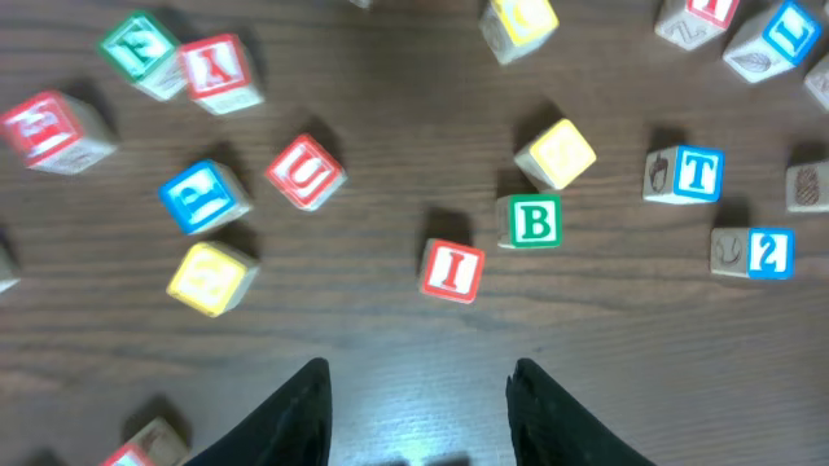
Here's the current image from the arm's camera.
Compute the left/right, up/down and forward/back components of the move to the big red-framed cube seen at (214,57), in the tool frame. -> 107 mm to the left / 59 mm up / 168 mm forward
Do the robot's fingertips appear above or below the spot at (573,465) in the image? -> above
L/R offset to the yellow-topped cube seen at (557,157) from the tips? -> 80 mm to the right
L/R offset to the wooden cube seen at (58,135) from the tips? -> 186 mm to the left
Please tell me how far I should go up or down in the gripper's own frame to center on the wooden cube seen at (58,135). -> 23 mm up
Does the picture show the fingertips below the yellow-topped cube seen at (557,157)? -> yes
